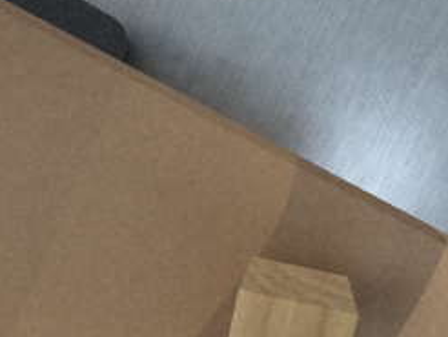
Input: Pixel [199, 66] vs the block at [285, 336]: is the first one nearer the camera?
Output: No.
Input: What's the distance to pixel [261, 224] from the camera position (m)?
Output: 0.174
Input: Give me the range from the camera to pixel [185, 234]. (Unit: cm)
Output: 17.8
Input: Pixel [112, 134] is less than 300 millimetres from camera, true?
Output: Yes.
